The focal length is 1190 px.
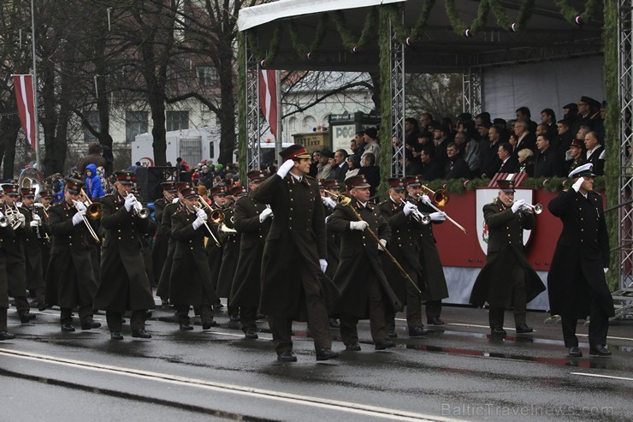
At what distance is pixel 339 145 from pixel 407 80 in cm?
1573

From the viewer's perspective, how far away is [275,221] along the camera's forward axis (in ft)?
40.0

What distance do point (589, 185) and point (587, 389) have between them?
3231 mm

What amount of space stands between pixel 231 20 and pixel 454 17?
46.9 feet

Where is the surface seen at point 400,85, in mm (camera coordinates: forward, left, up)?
(20375, -1439, 2147)

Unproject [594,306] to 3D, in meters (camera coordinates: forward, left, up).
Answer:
(12.43, -2.90, -1.00)

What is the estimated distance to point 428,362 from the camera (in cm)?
1206

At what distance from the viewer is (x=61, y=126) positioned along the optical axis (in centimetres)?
4322

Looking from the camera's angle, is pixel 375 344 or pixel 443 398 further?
pixel 375 344

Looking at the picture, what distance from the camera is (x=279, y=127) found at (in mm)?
26375

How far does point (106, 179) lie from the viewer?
2620cm

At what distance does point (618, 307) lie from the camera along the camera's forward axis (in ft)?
53.3

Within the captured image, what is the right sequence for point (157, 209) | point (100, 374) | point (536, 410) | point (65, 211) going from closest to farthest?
point (536, 410) < point (100, 374) < point (65, 211) < point (157, 209)

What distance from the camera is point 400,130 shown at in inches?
811

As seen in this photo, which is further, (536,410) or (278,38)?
(278,38)

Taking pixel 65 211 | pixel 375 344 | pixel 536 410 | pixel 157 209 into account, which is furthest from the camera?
pixel 157 209

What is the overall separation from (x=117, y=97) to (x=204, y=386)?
96.1ft

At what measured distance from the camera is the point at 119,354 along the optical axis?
42.2 feet

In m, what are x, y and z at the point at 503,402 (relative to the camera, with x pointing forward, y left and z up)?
(9.41, -1.47, -1.51)

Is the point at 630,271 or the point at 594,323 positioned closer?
the point at 594,323

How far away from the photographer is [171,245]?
57.6 feet

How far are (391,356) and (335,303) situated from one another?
3.29ft

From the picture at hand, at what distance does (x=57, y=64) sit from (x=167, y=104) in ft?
12.1
